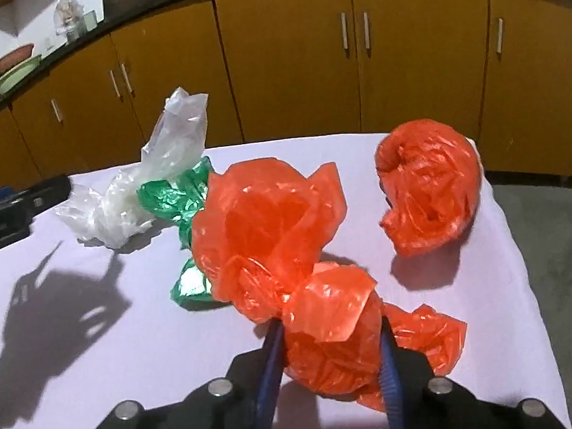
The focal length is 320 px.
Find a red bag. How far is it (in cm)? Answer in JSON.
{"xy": [333, 312], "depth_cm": 10.3}
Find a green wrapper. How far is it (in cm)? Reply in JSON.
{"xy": [175, 200], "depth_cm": 18.6}
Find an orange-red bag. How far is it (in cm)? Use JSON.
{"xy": [428, 168], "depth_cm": 14.7}
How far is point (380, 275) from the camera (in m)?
0.173
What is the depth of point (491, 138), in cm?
88.5
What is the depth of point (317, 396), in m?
0.130
